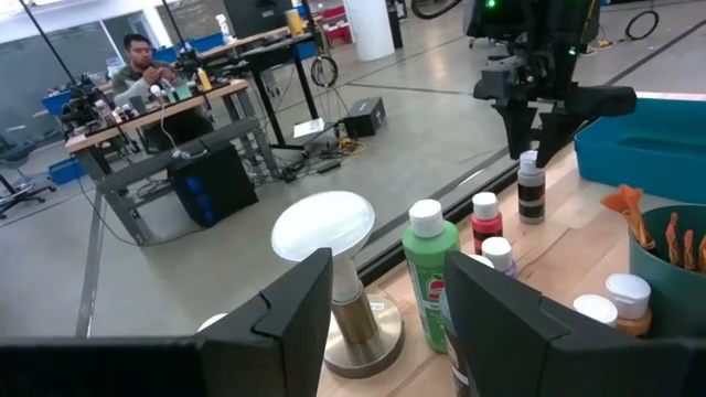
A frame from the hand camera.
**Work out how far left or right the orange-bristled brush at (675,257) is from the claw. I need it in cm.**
right: 20.3

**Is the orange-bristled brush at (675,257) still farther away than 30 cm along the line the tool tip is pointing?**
No.

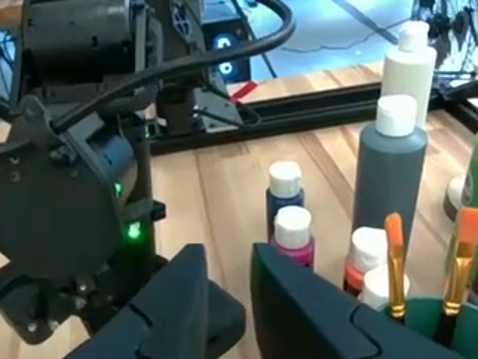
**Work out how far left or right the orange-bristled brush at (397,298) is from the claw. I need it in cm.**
right: 10.1

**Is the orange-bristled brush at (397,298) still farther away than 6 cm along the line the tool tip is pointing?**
Yes.

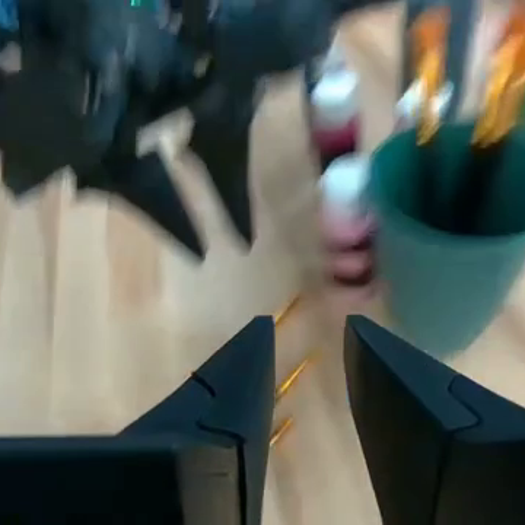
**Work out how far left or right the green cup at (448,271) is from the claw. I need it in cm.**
right: 6.5

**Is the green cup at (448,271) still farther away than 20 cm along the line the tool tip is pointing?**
No.

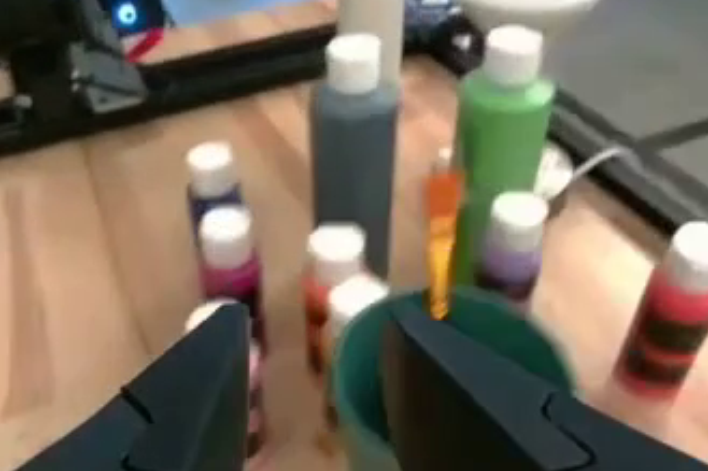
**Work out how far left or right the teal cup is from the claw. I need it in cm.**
right: 7.6

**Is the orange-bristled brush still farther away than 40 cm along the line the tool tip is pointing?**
No.

